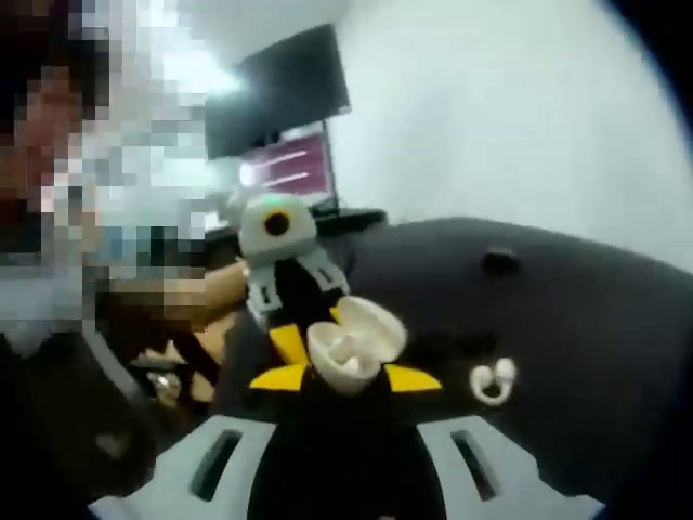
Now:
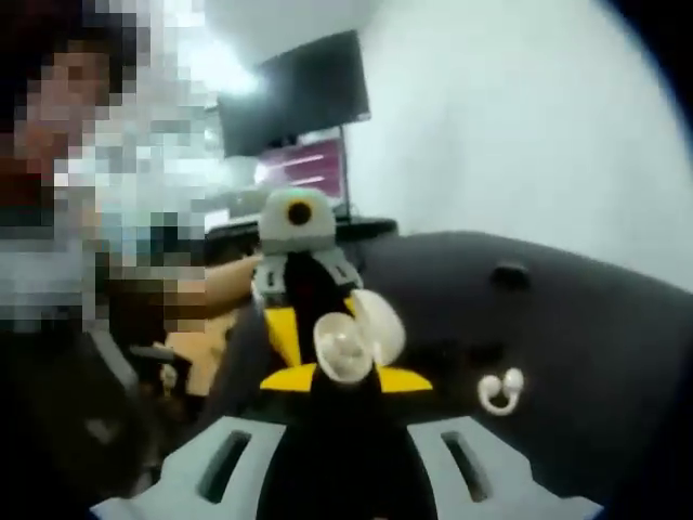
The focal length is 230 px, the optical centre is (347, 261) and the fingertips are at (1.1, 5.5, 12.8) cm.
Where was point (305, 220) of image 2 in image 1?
[284, 230]
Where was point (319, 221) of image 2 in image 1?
[298, 229]
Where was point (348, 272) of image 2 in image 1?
[334, 276]
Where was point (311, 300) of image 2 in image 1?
[298, 302]
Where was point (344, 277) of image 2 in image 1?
[330, 283]
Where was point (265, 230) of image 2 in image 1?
[246, 243]
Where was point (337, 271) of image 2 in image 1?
[322, 277]
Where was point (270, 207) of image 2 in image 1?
[247, 220]
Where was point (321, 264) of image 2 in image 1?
[306, 270]
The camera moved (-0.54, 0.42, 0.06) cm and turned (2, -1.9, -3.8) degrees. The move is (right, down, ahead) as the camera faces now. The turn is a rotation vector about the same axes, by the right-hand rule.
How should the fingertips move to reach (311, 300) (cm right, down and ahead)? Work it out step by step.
Same point in image 1: (298, 302)
Lens distortion: small
With the camera's turn undone = (298, 302) rotated by (-2, 1.9, 3.8) degrees = (303, 307)
Disparity in x = 303 - 311 = -8 px, too small to triangulate
Depth by eye ~ 18.6 cm
Right of the camera = (x - centre x) * depth / focal length = (311 - 347) * 18.6 / 230 = -2.9 cm
Down from the camera = (y - centre y) * depth / focal length = (300 - 261) * 18.6 / 230 = 3.2 cm
From the fingertips = (right, down, depth) - fingertips = (-2.9, 3.2, 18.6) - (1.1, 5.5, 12.8) = (-4.0, -2.3, 5.8) cm
Would the fingertips close on that exact spot? no
